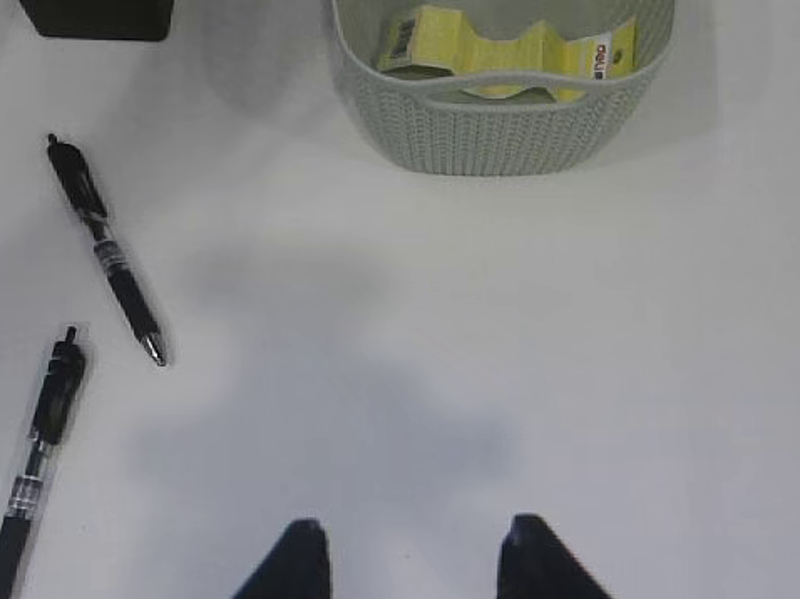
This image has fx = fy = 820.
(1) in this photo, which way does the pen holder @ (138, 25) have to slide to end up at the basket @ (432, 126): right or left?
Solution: right
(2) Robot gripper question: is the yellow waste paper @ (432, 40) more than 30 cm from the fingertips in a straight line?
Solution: yep
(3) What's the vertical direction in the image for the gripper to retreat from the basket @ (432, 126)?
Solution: down
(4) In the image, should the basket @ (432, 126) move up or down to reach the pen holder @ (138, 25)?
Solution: up
